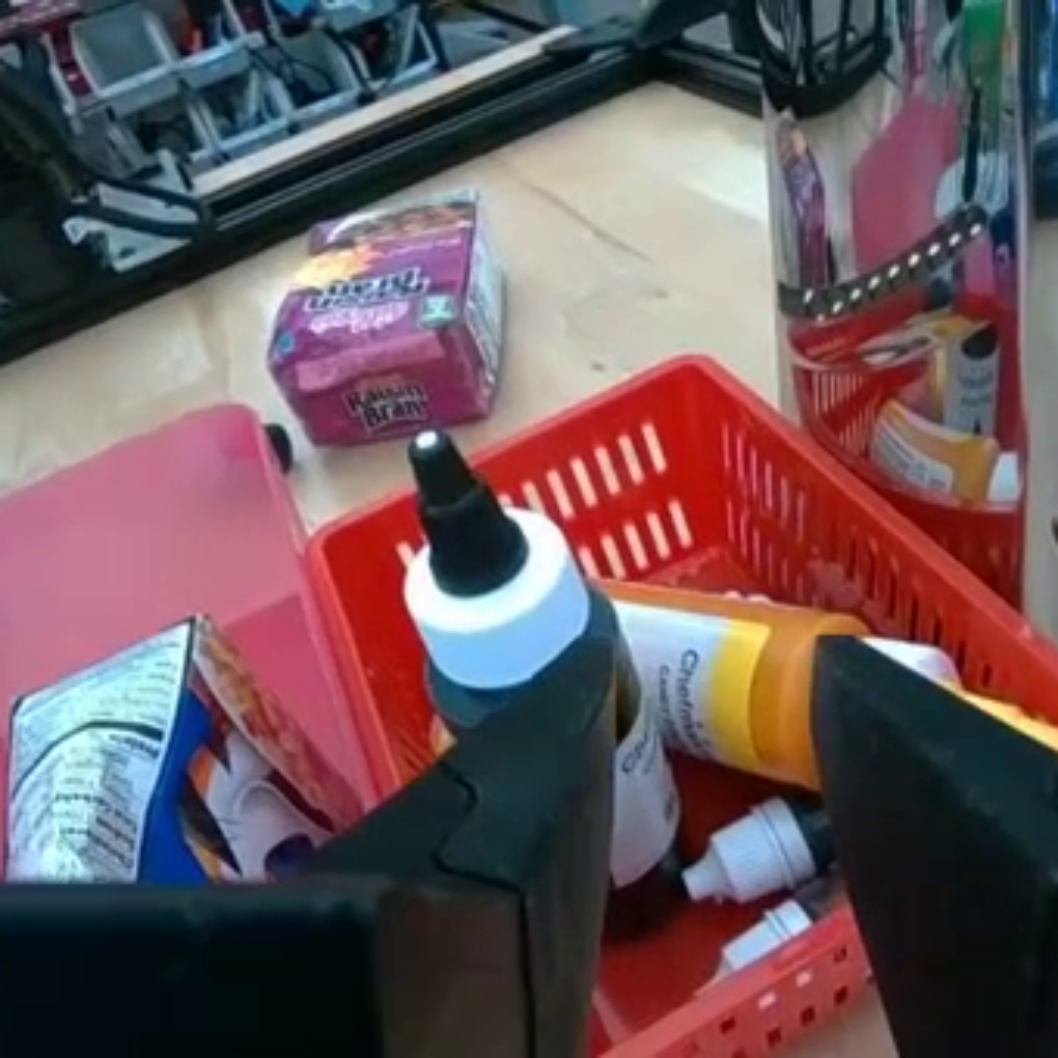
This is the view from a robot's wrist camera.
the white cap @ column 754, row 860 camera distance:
20cm
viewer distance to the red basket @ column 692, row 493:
27cm
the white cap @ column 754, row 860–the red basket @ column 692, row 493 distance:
10cm
